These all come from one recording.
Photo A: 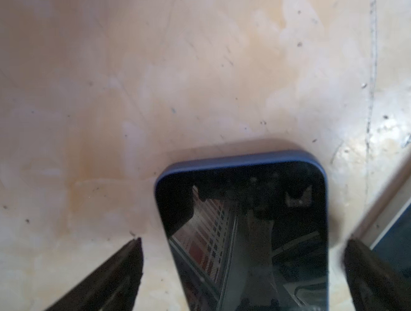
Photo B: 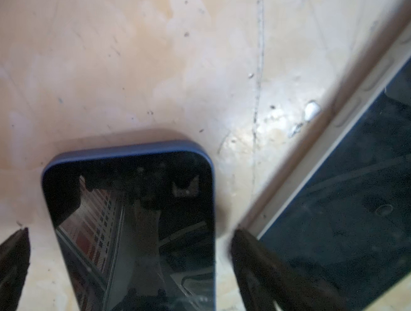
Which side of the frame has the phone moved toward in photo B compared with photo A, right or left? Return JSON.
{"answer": "left"}
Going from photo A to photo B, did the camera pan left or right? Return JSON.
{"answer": "right"}
